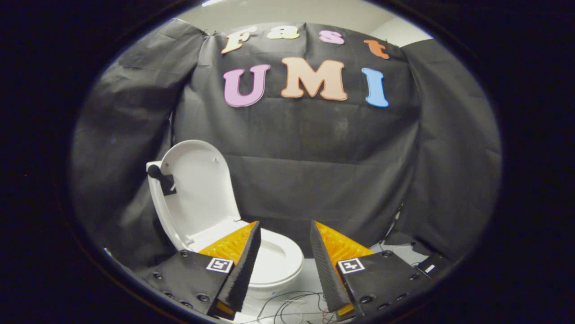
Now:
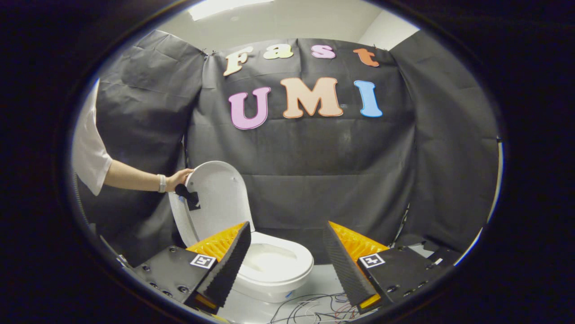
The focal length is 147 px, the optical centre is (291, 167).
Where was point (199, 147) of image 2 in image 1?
[186, 125]
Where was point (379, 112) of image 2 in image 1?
[385, 102]
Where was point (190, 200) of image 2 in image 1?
[164, 184]
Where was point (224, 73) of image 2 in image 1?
[223, 50]
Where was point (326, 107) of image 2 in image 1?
[330, 90]
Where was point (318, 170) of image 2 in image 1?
[313, 156]
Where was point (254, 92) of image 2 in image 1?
[252, 68]
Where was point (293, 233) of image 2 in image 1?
[281, 224]
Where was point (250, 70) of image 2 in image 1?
[250, 48]
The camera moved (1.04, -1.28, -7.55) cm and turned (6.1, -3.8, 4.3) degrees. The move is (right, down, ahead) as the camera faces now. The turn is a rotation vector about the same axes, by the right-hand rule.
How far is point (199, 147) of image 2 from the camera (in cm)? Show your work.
Match in image 1: (186, 125)
Lens distortion: too large to triangulate
Depth ≈ 84.0 cm
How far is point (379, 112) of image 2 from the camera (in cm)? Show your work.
Match in image 1: (385, 102)
Lens distortion: too large to triangulate
Depth ≈ 70.4 cm
